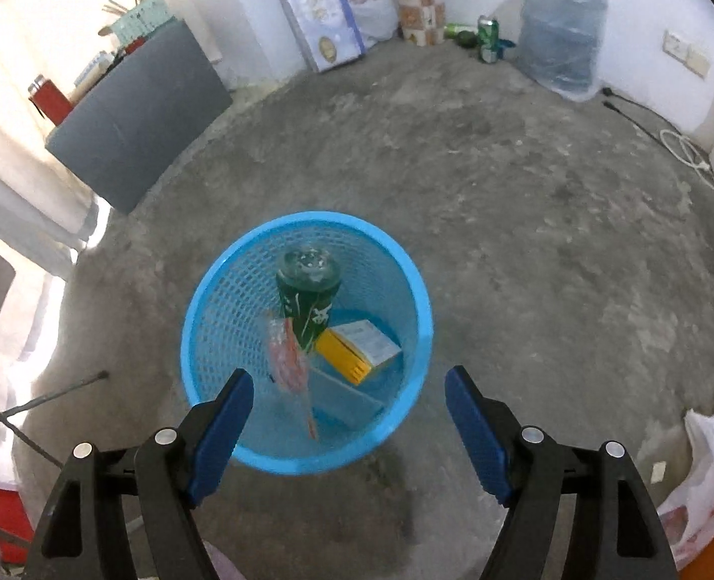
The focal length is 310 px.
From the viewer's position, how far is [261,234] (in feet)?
1.09

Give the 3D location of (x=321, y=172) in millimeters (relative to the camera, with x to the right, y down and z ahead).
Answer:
(-75, -255, 635)

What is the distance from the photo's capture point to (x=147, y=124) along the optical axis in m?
0.68

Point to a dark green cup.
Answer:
(309,295)

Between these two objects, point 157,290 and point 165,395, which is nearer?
point 165,395

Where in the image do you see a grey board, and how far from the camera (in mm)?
[135,119], 633 mm

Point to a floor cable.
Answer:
(640,126)

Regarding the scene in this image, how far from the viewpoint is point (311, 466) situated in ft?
0.73

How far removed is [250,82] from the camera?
0.90 meters

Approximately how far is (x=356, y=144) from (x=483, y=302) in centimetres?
44.5

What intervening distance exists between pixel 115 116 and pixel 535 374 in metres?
1.15

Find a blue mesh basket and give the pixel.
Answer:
(425,316)

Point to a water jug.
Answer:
(562, 38)

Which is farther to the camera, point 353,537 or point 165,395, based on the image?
point 165,395

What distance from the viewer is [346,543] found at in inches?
13.97

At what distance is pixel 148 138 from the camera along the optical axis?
70.6cm

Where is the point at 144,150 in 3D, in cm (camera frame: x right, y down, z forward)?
(-65.0, -43.3, 71.6)

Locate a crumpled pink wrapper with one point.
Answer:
[287, 357]

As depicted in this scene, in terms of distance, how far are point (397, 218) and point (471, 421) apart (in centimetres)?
49.5

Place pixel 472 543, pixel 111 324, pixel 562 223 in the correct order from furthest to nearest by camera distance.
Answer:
pixel 111 324 → pixel 562 223 → pixel 472 543

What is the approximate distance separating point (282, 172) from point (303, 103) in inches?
11.50

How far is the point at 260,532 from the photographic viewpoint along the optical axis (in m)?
0.38

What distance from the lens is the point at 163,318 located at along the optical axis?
0.58 meters
